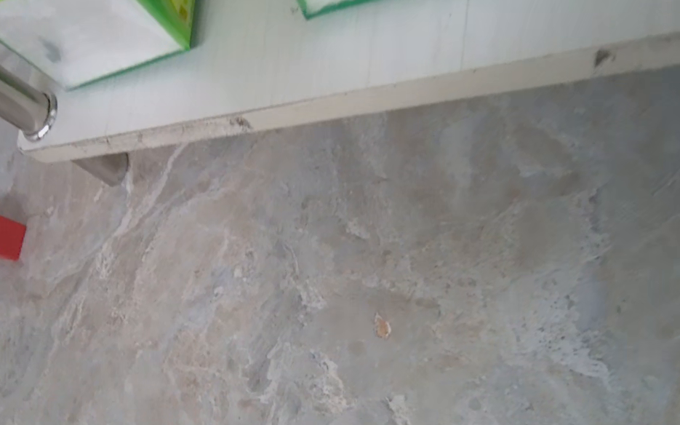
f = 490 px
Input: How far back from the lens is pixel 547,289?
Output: 22.4 cm
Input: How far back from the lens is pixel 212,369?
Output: 27.1 cm
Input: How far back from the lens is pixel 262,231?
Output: 29.1 cm
